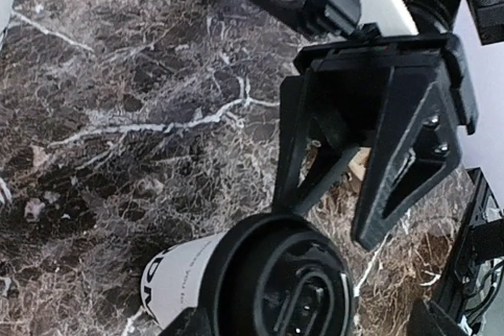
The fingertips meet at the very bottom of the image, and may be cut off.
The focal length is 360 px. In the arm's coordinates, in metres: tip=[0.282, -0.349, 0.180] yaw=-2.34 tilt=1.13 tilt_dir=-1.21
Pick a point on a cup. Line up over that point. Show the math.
Cup: pixel (270, 279)
Going straight down, the gripper lands at: (247, 324)
Offset right in the picture ≈ 0.010 m
Offset up in the picture ≈ 0.018 m
Picture right, in the arm's axes = (cos(yaw), sin(yaw)) = (cos(-2.34), sin(-2.34)) = (-0.696, -0.718)
Picture up, in the arm's axes = (-sin(yaw), cos(yaw)) = (0.718, -0.696)
Move = offset right × picture right + offset up × picture up = 0.010 × (-0.696, -0.718) + 0.018 × (0.718, -0.696) = (0.006, -0.020) m
Target = tip + move = (0.282, -0.349) + (0.006, -0.020) = (0.288, -0.369) m
Length of the move = √(0.006² + (-0.020)²) = 0.021 m
Lined up already (within 0.02 m)? 0.021 ≥ 0.02, so no
